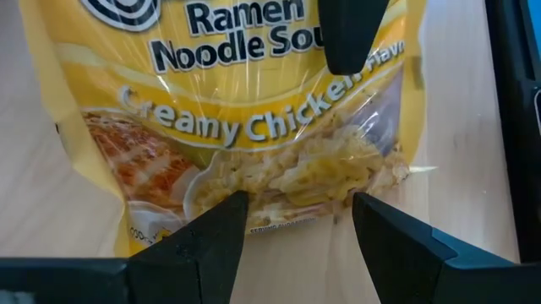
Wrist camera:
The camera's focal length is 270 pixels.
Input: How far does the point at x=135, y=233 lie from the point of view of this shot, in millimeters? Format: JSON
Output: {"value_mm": 105}
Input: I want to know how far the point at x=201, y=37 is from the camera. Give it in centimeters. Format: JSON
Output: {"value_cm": 8.5}
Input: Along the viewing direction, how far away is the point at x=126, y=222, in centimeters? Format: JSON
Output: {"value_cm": 11.4}
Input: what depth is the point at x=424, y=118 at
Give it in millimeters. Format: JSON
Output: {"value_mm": 155}
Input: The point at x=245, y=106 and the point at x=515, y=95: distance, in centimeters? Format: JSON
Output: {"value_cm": 17.5}
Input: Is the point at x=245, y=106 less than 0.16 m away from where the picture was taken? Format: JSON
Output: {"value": true}
